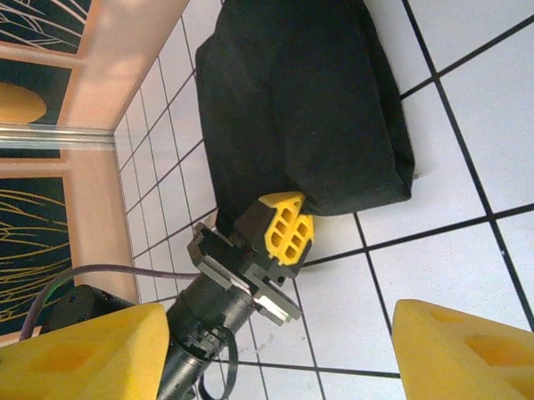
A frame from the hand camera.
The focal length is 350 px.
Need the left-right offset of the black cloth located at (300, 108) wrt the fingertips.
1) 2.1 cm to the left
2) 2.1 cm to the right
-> 2) 2.1 cm to the right
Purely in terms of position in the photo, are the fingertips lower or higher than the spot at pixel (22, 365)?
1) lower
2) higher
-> 2) higher
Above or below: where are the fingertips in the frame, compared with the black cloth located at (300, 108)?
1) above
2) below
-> 2) below
